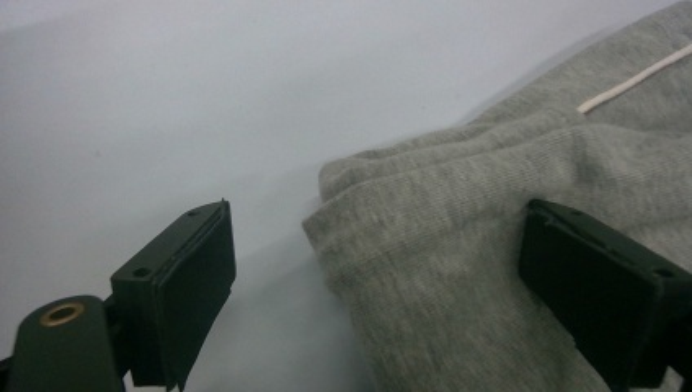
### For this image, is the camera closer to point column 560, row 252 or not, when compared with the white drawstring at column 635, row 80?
yep

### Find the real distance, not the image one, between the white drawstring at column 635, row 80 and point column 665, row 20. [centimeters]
3.5cm

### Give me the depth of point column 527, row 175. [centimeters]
9.5cm

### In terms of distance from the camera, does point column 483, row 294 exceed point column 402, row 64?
nope

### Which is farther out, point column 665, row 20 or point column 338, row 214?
point column 665, row 20

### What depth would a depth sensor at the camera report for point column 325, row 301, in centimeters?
11.5cm

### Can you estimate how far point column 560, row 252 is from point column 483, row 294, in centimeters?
2.2cm

